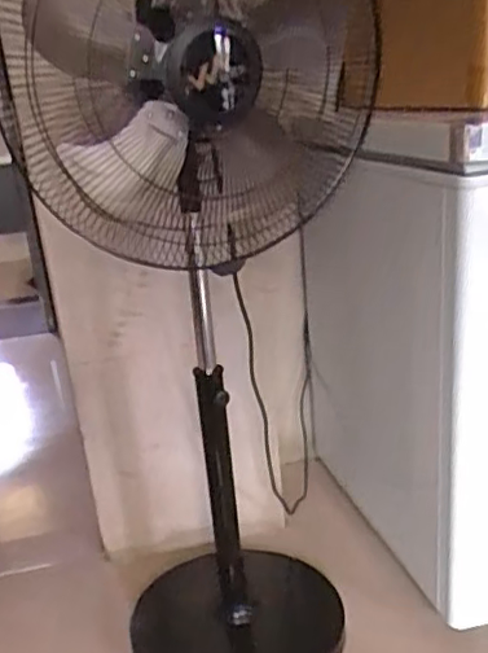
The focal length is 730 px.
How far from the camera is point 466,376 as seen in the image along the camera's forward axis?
1.40 metres

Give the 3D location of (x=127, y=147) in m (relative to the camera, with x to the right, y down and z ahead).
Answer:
(-0.141, -0.213, 0.888)

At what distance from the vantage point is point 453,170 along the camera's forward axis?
1157mm

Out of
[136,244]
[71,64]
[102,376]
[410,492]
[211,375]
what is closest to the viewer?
[71,64]

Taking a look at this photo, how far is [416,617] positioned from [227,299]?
0.73 meters

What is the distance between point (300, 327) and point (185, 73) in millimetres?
968

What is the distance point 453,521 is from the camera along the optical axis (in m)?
1.35

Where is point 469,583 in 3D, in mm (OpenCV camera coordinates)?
(401, 461, 1304)

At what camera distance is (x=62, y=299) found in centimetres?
155.3

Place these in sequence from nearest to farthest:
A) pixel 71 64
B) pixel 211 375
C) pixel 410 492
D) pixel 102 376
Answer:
pixel 71 64, pixel 211 375, pixel 102 376, pixel 410 492

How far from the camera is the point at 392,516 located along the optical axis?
2054 millimetres

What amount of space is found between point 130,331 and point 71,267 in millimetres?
184

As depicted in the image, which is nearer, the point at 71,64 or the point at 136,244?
the point at 71,64

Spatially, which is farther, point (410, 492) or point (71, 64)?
point (410, 492)

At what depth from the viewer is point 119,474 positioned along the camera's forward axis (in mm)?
1537

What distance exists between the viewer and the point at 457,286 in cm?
140.8

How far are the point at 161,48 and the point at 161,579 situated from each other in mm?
1142

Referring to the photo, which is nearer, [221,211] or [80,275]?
[221,211]

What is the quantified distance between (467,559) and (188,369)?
0.67 m

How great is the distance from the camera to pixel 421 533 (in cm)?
202.7

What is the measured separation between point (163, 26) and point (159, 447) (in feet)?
3.12

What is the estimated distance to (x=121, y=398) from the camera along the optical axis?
1.53m

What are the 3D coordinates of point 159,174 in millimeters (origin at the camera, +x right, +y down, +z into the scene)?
(-105, -184, 908)
